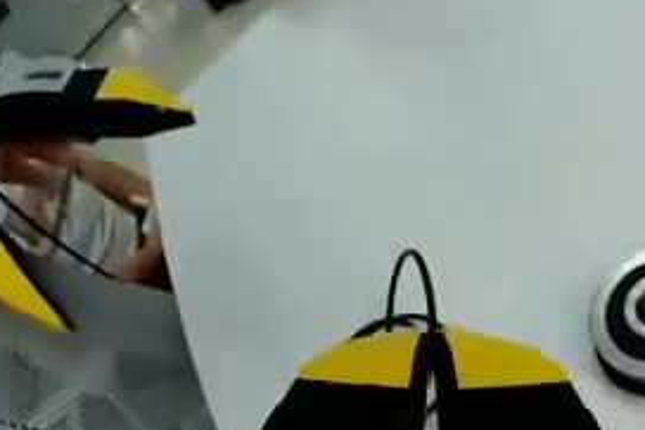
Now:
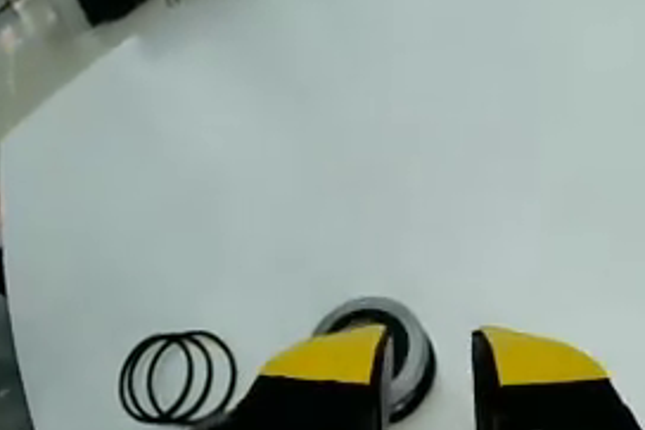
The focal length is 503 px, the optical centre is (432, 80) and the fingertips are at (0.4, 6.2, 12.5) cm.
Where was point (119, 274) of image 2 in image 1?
[301, 248]
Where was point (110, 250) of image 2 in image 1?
[284, 231]
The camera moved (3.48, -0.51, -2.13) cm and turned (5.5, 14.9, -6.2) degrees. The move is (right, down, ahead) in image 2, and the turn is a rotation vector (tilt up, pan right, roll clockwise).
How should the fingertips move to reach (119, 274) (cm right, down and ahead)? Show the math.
Same point in image 1: (301, 248)
Lens distortion: too large to triangulate
Depth ~ 21.7 cm
Right of the camera ~ -16.8 cm
Down from the camera ~ 10.4 cm
Offset = (right, down, depth) - fingertips = (-16.8, 10.4, 21.7) - (0.4, 6.2, 12.5) = (-17.2, 4.2, 9.2) cm
Between the fingers? no
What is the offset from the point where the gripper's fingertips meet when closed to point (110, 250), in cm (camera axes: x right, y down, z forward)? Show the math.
Same point in image 1: (284, 231)
Lens distortion: too large to triangulate
Depth ~ 23.3 cm
Right of the camera ~ -18.5 cm
Down from the camera ~ 9.7 cm
Offset = (right, down, depth) - fingertips = (-18.5, 9.7, 23.3) - (0.4, 6.2, 12.5) = (-18.9, 3.5, 10.8) cm
Between the fingers? no
